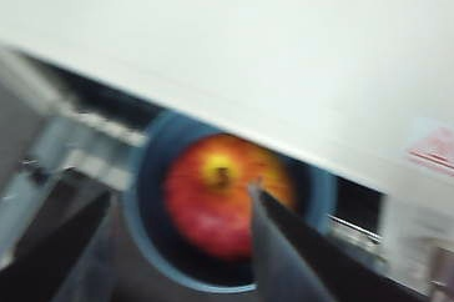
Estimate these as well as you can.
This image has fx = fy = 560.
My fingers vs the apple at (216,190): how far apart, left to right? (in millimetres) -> 16 mm right
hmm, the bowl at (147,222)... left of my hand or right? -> left
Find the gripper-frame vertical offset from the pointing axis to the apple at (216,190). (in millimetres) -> 86 mm down
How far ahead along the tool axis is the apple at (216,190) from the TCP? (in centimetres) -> 15.1 cm
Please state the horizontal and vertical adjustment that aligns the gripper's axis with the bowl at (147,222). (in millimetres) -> 22 mm left and 109 mm down
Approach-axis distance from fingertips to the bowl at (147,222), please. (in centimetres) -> 15.4 cm
